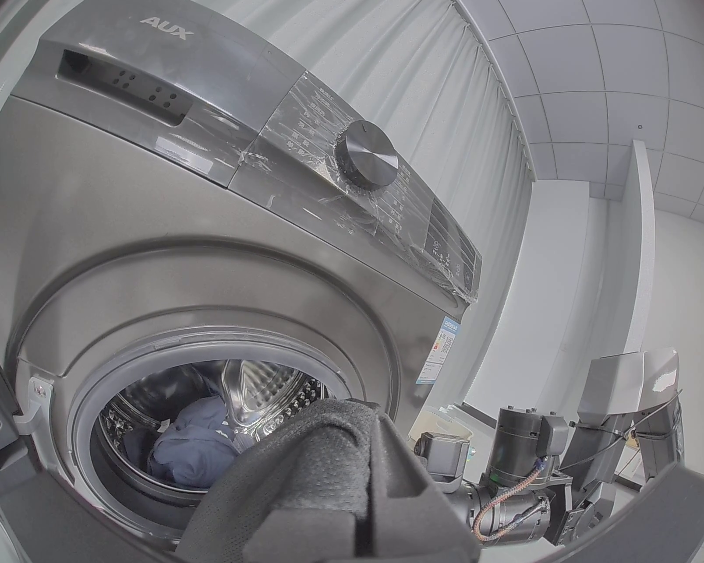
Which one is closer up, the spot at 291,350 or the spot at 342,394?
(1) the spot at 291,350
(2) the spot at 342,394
(1) the spot at 291,350
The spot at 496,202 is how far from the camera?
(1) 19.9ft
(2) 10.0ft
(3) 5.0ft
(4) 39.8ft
(3) 5.0ft
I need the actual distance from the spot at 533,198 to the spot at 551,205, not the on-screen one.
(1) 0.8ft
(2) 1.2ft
(1) 0.8ft
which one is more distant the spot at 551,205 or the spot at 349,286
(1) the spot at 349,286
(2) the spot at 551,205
(2) the spot at 551,205
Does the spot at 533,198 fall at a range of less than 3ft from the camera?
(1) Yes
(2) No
(2) No
